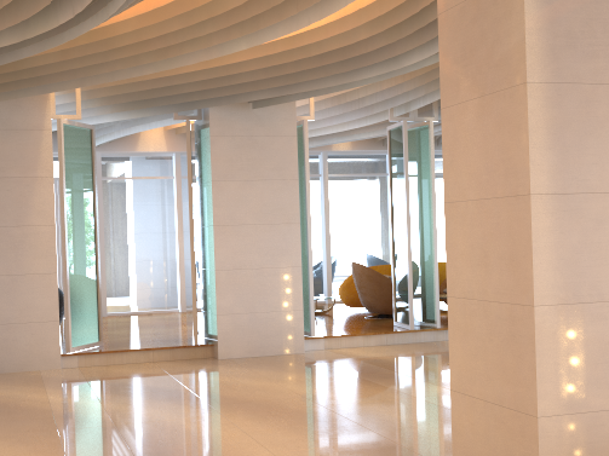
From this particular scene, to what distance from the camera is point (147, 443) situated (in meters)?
9.09

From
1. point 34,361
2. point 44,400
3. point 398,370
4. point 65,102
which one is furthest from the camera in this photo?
point 65,102

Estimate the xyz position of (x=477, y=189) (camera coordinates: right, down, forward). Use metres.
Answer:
(1.07, -0.24, 6.58)

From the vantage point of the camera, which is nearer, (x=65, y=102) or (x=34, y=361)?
(x=34, y=361)

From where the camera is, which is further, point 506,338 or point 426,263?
point 426,263

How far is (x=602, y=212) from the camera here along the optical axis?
6.02m

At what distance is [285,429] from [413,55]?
4.39 m

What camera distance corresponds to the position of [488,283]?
6465mm

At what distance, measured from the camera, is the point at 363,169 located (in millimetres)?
23835

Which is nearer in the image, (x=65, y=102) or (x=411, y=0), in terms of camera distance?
(x=411, y=0)

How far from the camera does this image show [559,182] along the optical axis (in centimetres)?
595

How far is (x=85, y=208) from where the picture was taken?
15593 millimetres

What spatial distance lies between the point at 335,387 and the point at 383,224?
485 inches

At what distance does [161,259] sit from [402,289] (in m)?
7.47

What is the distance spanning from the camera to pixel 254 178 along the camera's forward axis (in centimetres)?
1532

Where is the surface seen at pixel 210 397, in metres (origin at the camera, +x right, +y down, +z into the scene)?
(-1.00, 1.81, 11.57)

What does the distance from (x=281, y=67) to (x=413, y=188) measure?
4.45 m

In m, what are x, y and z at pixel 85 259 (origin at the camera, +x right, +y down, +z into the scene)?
(-3.08, 0.45, 15.53)

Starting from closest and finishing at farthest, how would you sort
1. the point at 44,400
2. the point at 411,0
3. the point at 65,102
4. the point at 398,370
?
the point at 411,0 < the point at 44,400 < the point at 398,370 < the point at 65,102

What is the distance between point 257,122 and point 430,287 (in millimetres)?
3742

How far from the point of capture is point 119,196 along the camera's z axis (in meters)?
22.4

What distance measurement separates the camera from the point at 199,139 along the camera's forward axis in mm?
16000

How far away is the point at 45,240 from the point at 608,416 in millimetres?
10291
